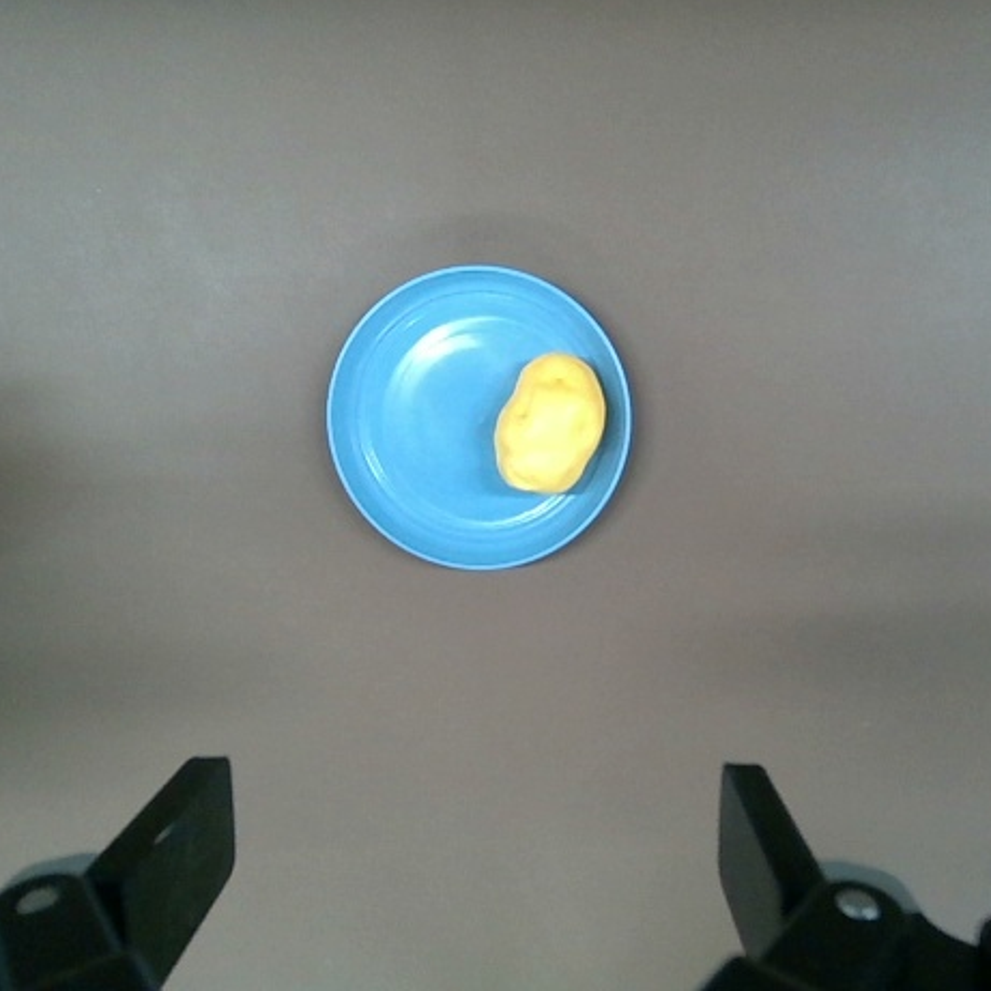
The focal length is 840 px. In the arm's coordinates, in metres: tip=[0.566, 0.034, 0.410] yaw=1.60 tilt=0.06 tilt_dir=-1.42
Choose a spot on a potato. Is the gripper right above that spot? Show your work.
Potato: pixel (551, 418)
Where the gripper would land: (549, 494)
Error right in the picture ≈ 0.003 m
Error up in the picture ≈ 0.053 m
Picture right, in the arm's axes = (cos(yaw), sin(yaw)) = (cos(1.60), sin(1.60)) = (-0.029, 1.000)
Picture up, in the arm's axes = (-sin(yaw), cos(yaw)) = (-1.000, -0.029)
Move = error right × picture right + error up × picture up = 0.003 × (-0.029, 1.000) + 0.053 × (-1.000, -0.029) = (-0.053, 0.001) m
Goal = tip + move = (0.566, 0.034) + (-0.053, 0.001) = (0.513, 0.035) m
Distance to move = √((-0.053)² + 0.001²) = 0.053 m
Lined up (within 0.02 m)? 0.053 ≥ 0.02, so no
